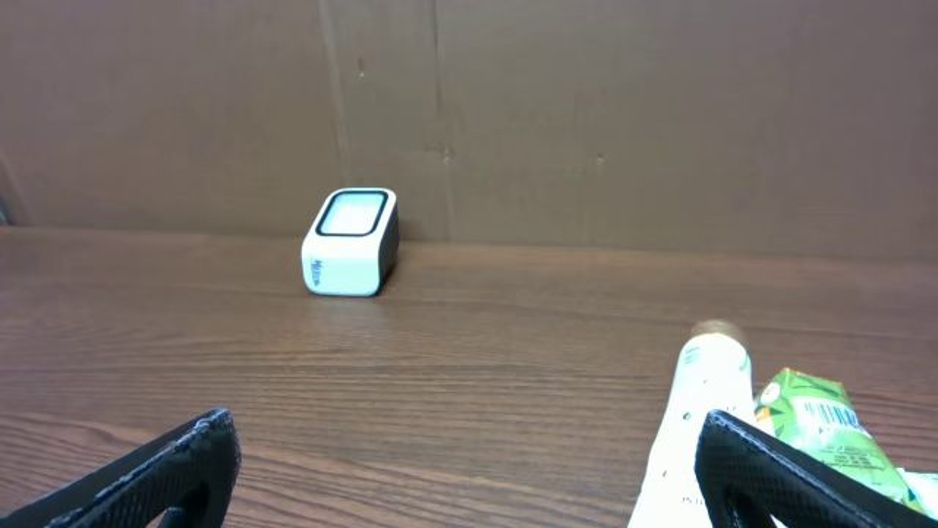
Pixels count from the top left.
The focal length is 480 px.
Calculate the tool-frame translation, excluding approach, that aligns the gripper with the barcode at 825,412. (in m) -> 0.205 metres to the right, 0.119 metres down
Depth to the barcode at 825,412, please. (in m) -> approximately 0.268 metres
